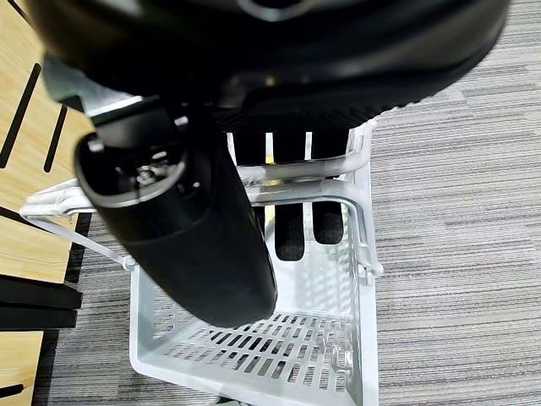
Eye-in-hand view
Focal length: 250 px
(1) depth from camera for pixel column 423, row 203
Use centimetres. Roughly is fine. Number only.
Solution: 64
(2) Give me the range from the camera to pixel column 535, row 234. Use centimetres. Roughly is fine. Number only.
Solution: 58
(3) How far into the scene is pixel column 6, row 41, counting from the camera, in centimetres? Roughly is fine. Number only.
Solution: 52
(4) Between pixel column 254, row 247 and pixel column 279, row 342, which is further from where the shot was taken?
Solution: pixel column 279, row 342
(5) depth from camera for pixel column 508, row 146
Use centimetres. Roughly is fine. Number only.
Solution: 67
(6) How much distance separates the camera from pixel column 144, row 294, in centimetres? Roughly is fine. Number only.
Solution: 31
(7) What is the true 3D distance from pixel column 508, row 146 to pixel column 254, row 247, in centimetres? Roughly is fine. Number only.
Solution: 88
